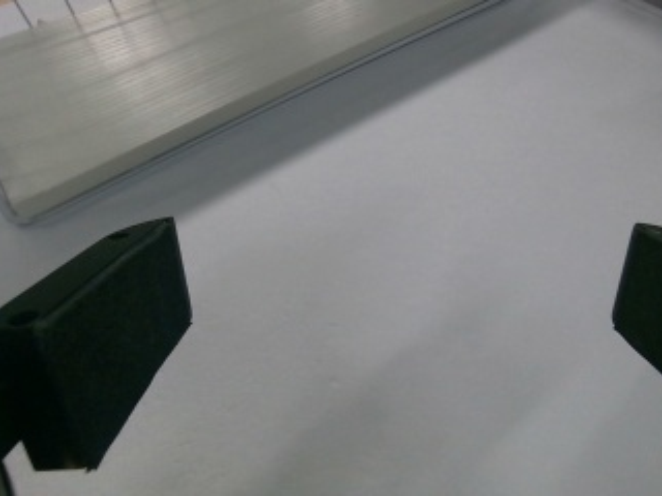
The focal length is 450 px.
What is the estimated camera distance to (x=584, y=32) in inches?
11.22

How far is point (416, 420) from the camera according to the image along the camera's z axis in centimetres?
14.9

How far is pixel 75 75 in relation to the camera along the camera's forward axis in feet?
0.858

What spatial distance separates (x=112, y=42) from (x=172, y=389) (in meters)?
0.222

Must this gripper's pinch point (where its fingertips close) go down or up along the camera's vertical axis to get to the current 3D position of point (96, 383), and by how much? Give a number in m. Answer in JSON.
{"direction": "down", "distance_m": 0.018}

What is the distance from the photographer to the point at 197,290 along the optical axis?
0.187 m

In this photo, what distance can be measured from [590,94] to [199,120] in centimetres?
21.7

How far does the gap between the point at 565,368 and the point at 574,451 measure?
0.028 metres

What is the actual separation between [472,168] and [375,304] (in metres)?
0.091

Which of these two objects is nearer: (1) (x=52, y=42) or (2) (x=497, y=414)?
(2) (x=497, y=414)

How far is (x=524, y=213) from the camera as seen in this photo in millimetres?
198

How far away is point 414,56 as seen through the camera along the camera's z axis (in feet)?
0.911

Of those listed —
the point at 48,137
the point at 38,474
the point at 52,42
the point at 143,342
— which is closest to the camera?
the point at 143,342

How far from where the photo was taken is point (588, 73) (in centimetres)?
25.9

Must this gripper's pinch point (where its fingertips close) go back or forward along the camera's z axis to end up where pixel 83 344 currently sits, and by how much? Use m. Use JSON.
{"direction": "back", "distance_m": 0.042}

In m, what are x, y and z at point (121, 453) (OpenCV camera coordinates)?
(-0.068, 0.067, 0.152)

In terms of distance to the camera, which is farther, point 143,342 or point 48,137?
point 48,137

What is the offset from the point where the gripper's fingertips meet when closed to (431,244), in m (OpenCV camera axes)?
(0.024, -0.003, 0.082)

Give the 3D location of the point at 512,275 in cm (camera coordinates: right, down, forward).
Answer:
(7.5, 1.2, 17.9)

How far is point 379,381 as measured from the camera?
0.158 meters

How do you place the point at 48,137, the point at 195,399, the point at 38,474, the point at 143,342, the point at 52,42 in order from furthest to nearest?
1. the point at 52,42
2. the point at 48,137
3. the point at 195,399
4. the point at 38,474
5. the point at 143,342

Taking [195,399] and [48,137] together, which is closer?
[195,399]

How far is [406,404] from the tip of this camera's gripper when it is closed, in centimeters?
6.7

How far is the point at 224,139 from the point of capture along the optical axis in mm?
242

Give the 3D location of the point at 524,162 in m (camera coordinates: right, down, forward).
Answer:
(0.097, -0.043, 0.217)

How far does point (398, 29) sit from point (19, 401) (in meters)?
0.273

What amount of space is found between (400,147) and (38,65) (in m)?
0.212
